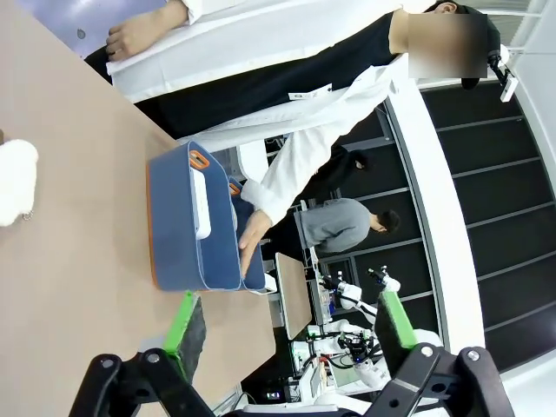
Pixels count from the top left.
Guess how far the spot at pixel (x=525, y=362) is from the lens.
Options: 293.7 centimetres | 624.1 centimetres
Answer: 293.7 centimetres
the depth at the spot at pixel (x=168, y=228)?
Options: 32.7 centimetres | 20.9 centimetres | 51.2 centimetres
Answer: 51.2 centimetres
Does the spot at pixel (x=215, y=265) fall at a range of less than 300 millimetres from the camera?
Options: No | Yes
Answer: No
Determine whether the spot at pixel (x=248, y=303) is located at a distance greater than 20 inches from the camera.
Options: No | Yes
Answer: Yes
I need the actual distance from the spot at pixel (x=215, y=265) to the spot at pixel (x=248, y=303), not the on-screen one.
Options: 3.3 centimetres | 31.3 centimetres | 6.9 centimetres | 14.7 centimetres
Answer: 31.3 centimetres
